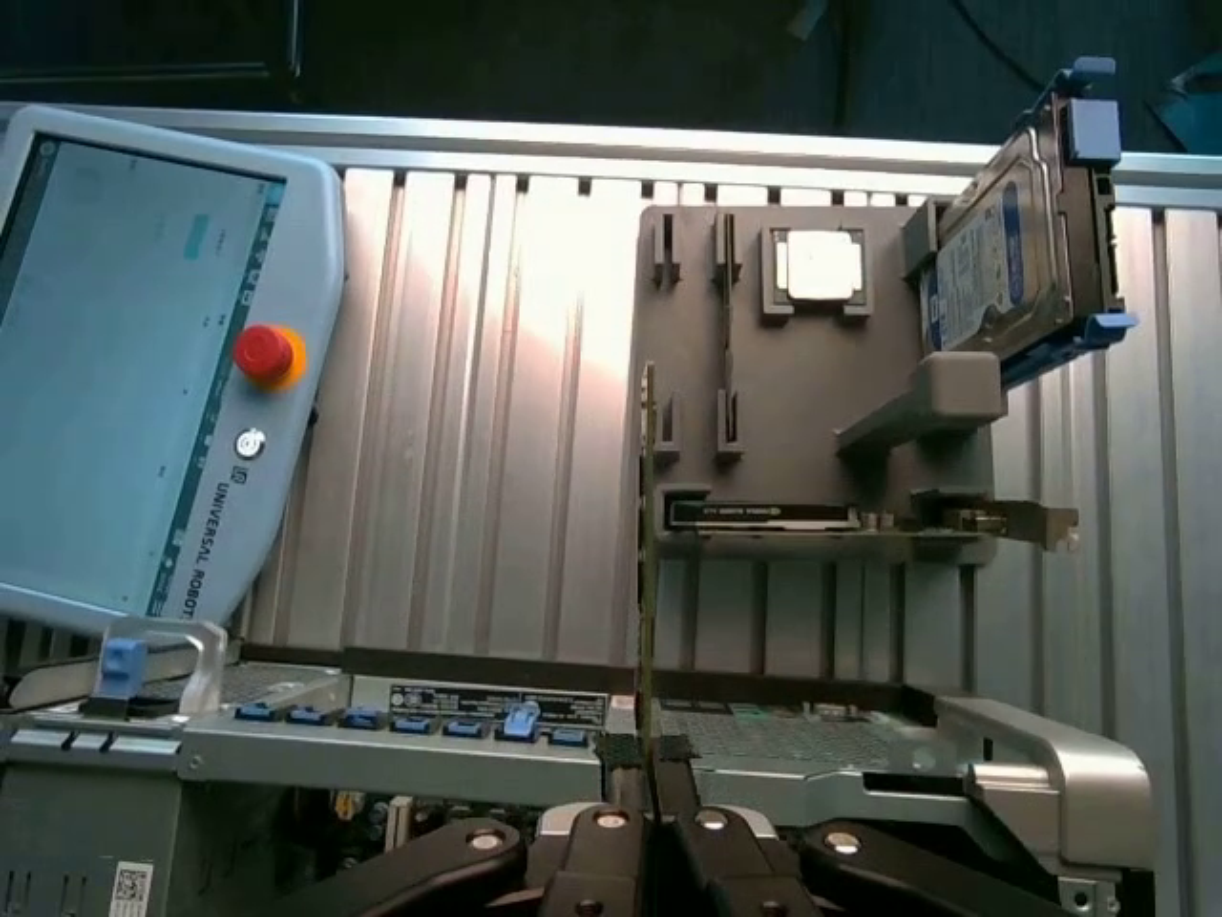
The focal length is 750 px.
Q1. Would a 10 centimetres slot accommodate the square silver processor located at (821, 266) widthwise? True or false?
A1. True

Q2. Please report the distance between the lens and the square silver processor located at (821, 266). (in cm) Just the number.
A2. 44.2

